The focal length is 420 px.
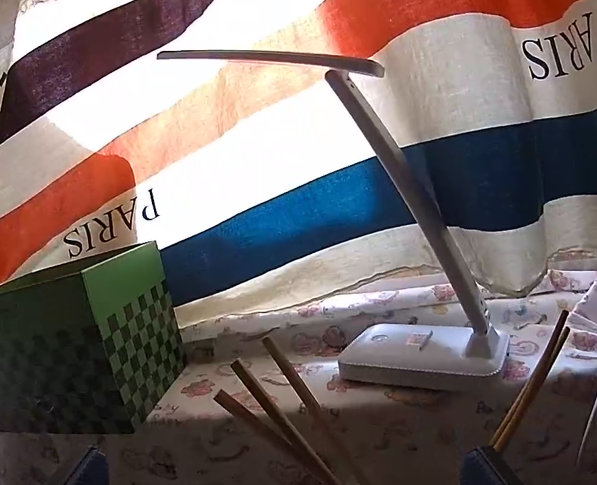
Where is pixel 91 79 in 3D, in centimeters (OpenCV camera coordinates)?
(-19.2, -16.5, 35.0)

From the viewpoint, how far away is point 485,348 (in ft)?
0.890

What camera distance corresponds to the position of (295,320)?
398 millimetres

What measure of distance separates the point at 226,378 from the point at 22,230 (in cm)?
25.5

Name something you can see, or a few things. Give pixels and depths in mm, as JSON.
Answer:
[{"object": "white desk lamp", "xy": [424, 358], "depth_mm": 288}]

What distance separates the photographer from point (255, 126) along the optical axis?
37.5cm

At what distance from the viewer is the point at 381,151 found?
11.53 inches

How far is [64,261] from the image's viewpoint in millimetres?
422

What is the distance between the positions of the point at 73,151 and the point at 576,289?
521 mm

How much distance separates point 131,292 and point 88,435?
5.36 inches

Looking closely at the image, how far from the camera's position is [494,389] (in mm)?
265

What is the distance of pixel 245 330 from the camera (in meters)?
0.404

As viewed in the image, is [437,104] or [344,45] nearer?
[437,104]

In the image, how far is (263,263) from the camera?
15.69 inches

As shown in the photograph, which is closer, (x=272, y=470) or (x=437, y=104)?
(x=437, y=104)

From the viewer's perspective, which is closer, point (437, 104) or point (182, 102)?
point (437, 104)

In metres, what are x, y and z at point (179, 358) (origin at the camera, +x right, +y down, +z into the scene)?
(-0.118, 0.111, 0.393)

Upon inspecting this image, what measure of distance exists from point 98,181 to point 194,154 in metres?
0.106
